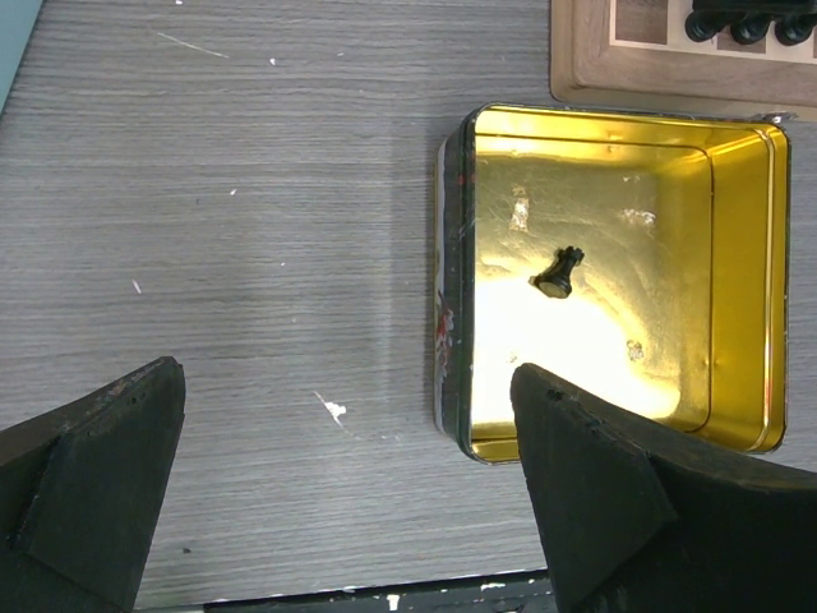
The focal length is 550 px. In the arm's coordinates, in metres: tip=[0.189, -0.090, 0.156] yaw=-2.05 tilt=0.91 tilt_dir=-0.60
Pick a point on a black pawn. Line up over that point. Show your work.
Black pawn: at (552, 281)
Spot straight below the gripper: (306, 351)
Gap right in the picture ≈ 0.134 m
Gap up in the picture ≈ 0.038 m
Picture right, in the arm's axes = (cos(yaw), sin(yaw)) = (cos(-2.05), sin(-2.05)) = (-0.461, -0.887)
Picture up, in the arm's axes = (-sin(yaw), cos(yaw)) = (0.887, -0.461)
Move = gap right · picture right + gap up · picture up = 0.134 · (-0.461, -0.887) + 0.038 · (0.887, -0.461) = (-0.028, -0.136) m
Target = tip + move = (0.189, -0.090) + (-0.028, -0.136) = (0.161, -0.226) m
Length of the move = √((-0.028)² + (-0.136)²) = 0.139 m
Lined up already (within 0.02 m)? 0.139 ≥ 0.02, so no
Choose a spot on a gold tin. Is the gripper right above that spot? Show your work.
Gold tin: at (654, 190)
Spot straight below the gripper: (306, 351)
Gap right in the picture ≈ 0.201 m
Gap up in the picture ≈ 0.093 m
Picture right, in the arm's axes = (cos(yaw), sin(yaw)) = (cos(-2.05), sin(-2.05)) = (-0.461, -0.887)
Picture up, in the arm's axes = (-sin(yaw), cos(yaw)) = (0.887, -0.461)
Move = gap right · picture right + gap up · picture up = 0.201 · (-0.461, -0.887) + 0.093 · (0.887, -0.461) = (-0.010, -0.221) m
Target = tip + move = (0.189, -0.090) + (-0.010, -0.221) = (0.179, -0.311) m
Length of the move = √((-0.010)² + (-0.221)²) = 0.221 m
Lined up (within 0.02 m)? 0.221 ≥ 0.02, so no
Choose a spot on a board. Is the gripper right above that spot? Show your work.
Board: at (627, 63)
Spot straight below the gripper: (306, 351)
Gap right in the picture ≈ 0.168 m
Gap up in the picture ≈ 0.155 m
Picture right, in the arm's axes = (cos(yaw), sin(yaw)) = (cos(-2.05), sin(-2.05)) = (-0.461, -0.887)
Picture up, in the arm's axes = (-sin(yaw), cos(yaw)) = (0.887, -0.461)
Move = gap right · picture right + gap up · picture up = 0.168 · (-0.461, -0.887) + 0.155 · (0.887, -0.461) = (0.060, -0.220) m
Target = tip + move = (0.189, -0.090) + (0.060, -0.220) = (0.249, -0.310) m
Length of the move = √(0.060² + (-0.220)²) = 0.228 m
Lined up (within 0.02 m)? 0.228 ≥ 0.02, so no
